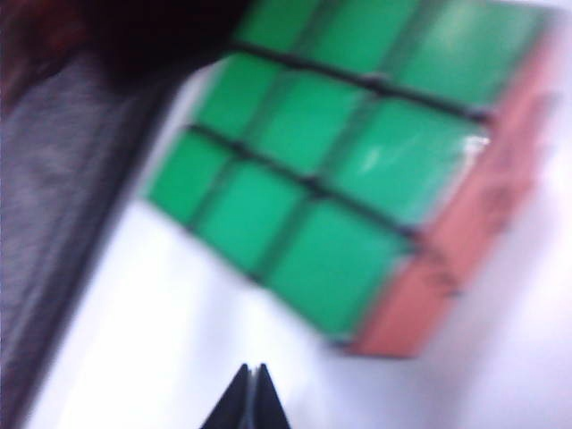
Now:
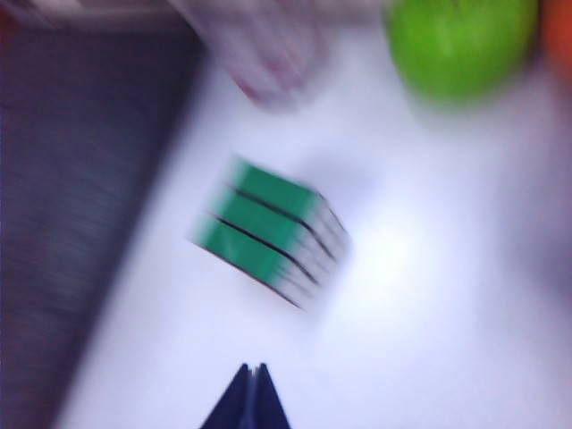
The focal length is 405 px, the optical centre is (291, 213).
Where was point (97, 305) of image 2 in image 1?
[70, 309]
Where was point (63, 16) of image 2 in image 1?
out of view
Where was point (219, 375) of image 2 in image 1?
out of view
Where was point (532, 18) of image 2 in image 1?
out of view
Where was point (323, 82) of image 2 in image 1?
out of view
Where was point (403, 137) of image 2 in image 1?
out of view
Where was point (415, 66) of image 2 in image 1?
out of view
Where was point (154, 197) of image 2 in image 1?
[167, 119]
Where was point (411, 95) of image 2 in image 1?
out of view
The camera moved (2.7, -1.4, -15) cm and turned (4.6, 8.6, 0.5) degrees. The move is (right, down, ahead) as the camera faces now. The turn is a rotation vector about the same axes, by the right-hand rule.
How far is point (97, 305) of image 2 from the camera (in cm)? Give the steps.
Match in image 1: (70, 309)
Lens distortion: small
With the camera's turn undone = (70, 309) rotated by (-4.6, -8.6, -0.5) degrees = (-22, 359)
Disparity in x = -22 - 97 = -119 px
Pixels from centre = -22 - 291 = -313 px
Depth = (focal length · move right - pixels from centre · move ahead) / disparity = (405 · 2.7 - (-313) · (-15)) / (-119) = (1093.5 - 4695) / (-119) = -3601.5 / (-119) = 30.3 cm
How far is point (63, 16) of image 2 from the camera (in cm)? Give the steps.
Match in image 1: out of view, so can't triangulate
Depth ≈ 41.2 cm
